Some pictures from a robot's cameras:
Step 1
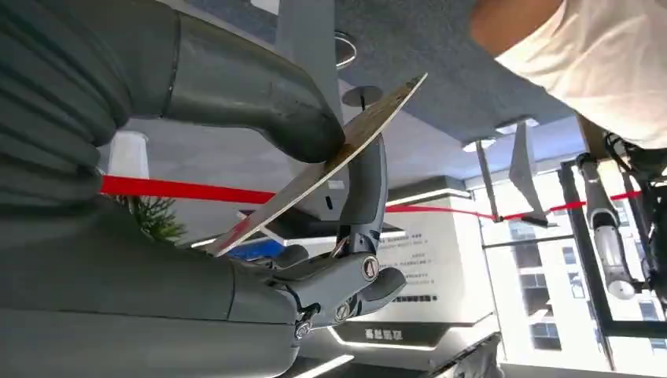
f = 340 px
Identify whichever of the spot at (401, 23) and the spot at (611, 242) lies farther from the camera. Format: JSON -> {"answer": "spot at (401, 23)"}
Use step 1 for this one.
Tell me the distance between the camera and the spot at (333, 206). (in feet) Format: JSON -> {"answer_ft": 3.6}
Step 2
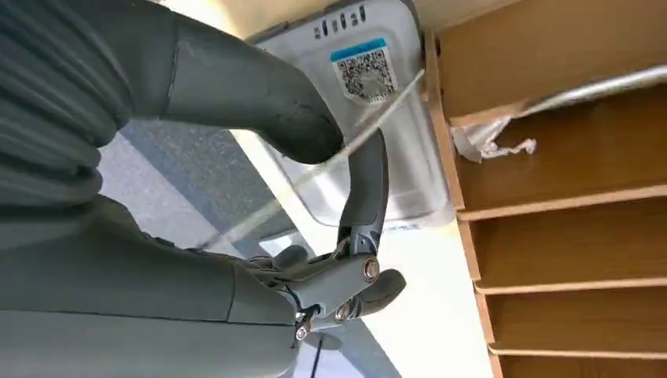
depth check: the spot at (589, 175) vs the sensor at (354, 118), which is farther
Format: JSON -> {"answer": "sensor at (354, 118)"}
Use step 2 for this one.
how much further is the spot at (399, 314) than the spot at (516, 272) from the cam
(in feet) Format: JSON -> {"answer_ft": 0.7}
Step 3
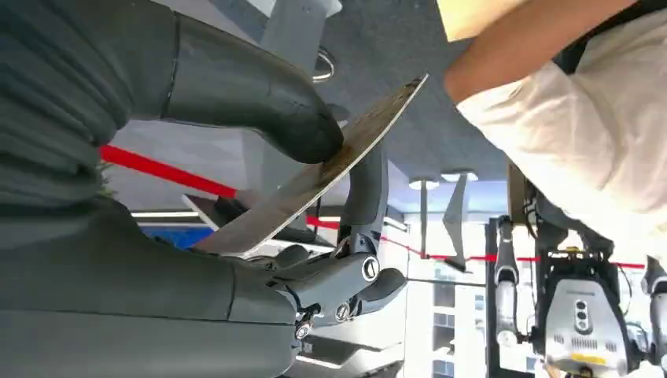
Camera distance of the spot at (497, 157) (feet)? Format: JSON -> {"answer_ft": 9.8}
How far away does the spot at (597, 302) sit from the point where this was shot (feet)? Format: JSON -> {"answer_ft": 4.4}
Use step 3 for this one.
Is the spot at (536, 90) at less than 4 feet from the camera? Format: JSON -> {"answer": true}
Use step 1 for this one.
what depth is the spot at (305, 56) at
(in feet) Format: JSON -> {"answer_ft": 3.9}
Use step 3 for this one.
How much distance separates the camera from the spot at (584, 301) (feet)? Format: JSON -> {"answer_ft": 4.5}
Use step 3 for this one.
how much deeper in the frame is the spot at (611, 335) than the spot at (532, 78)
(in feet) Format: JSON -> {"answer_ft": 2.8}
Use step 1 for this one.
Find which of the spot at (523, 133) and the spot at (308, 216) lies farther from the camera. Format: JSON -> {"answer": "spot at (523, 133)"}
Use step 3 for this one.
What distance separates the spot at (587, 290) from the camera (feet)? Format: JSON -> {"answer_ft": 4.5}
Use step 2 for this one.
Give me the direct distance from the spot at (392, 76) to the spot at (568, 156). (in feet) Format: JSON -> {"answer_ft": 0.2}
